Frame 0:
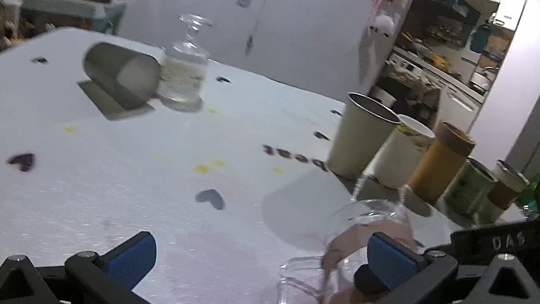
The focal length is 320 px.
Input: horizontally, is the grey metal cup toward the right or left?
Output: right
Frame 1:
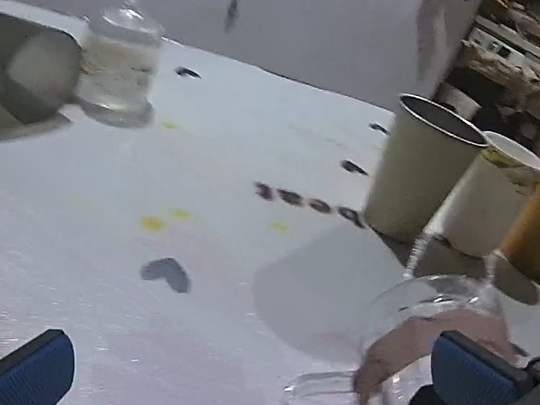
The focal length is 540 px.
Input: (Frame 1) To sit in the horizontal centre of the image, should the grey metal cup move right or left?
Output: left
